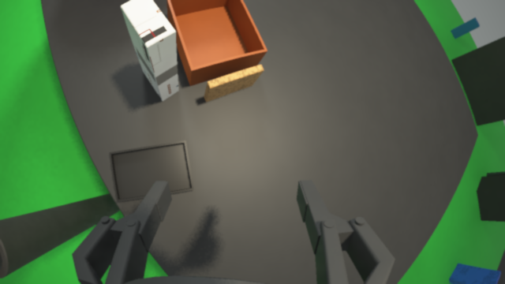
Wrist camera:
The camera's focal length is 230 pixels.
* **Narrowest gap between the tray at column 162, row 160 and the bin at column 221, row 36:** 7.5 cm
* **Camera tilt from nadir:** 18 deg
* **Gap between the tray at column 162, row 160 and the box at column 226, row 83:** 5.9 cm
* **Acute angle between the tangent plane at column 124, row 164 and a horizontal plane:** 0 deg
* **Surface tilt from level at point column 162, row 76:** 90 deg
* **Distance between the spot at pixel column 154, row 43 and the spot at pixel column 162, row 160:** 16.0 cm
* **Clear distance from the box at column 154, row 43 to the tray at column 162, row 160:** 5.8 cm
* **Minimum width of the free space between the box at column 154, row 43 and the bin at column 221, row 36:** 1.7 cm
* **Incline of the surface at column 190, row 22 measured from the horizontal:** 0 deg
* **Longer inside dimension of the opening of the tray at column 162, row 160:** 9.6 cm
